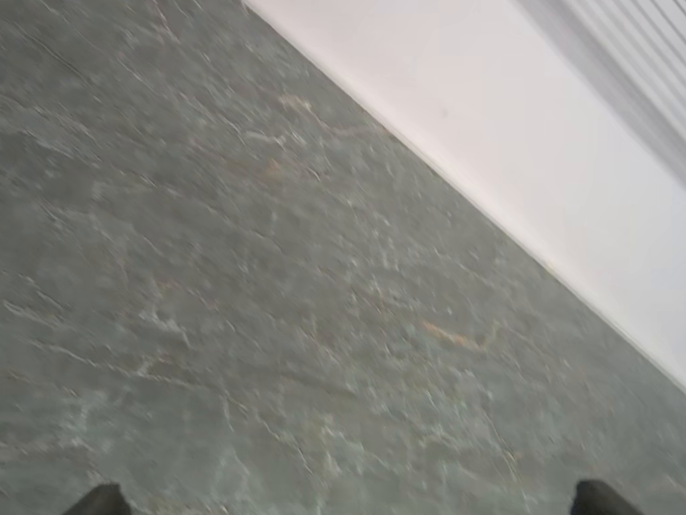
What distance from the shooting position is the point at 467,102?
498mm

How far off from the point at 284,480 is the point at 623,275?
20.58 inches

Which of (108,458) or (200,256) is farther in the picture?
(200,256)

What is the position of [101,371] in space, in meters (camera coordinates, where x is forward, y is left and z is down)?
(0.247, 0.134, 0.059)

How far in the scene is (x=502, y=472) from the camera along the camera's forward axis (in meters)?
0.384

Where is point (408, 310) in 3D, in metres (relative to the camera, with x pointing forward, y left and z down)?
(0.402, -0.059, 0.044)

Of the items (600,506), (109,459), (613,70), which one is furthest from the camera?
(613,70)

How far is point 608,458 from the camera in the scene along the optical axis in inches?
18.81

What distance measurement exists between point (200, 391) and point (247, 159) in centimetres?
18.2

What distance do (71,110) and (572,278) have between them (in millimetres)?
584

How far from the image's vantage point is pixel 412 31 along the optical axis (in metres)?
0.466

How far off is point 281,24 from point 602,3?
31.2 centimetres

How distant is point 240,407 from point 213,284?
0.079 meters

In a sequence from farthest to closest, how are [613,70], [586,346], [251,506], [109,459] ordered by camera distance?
[586,346]
[613,70]
[251,506]
[109,459]

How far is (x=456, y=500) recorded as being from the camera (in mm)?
344

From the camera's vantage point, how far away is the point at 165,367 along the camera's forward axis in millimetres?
267

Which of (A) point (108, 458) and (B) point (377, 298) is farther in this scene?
(B) point (377, 298)

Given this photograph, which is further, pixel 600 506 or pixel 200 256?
pixel 200 256

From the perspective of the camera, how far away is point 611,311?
619 mm

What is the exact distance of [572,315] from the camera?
56.1 cm

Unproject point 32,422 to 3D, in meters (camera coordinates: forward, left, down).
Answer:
(0.221, 0.154, 0.077)

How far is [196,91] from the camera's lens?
1.225ft

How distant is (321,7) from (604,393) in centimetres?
51.7
